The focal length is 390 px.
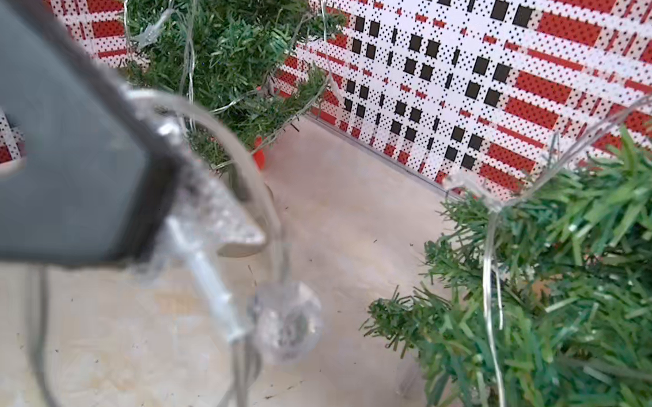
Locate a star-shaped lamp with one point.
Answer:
(227,221)

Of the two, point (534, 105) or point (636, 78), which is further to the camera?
point (534, 105)

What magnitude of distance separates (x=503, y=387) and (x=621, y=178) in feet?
0.28

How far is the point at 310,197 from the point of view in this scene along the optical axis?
0.57 m

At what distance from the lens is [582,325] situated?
16.1 cm

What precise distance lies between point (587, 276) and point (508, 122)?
1.518 feet

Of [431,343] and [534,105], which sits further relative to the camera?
[534,105]

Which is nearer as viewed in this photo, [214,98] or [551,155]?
[214,98]

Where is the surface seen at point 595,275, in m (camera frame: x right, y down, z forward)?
(0.112, 0.029, 0.167)

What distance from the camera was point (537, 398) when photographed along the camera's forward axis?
135 mm

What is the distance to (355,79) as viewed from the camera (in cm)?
73.5

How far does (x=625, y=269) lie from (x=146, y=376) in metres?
0.34

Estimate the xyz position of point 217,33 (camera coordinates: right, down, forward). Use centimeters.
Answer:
(-8.2, -11.7, 29.4)

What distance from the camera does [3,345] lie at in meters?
0.32

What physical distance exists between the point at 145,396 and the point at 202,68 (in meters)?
0.26

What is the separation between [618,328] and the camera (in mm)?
155

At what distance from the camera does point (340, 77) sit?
29.76 inches

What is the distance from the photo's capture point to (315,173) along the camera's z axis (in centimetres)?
62.1

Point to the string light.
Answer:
(275,323)
